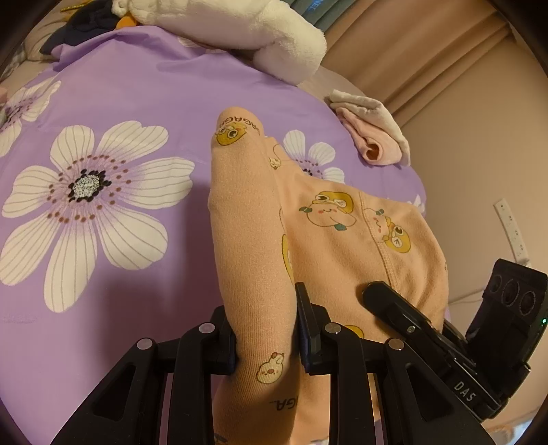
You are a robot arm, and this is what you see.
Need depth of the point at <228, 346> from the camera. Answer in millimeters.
73 mm
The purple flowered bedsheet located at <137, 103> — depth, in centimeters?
23.0 cm
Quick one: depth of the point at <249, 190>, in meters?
0.102 m
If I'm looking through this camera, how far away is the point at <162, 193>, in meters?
0.207 m
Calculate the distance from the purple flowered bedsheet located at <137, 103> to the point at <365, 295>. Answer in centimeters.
38.0 cm
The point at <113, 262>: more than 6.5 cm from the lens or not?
yes
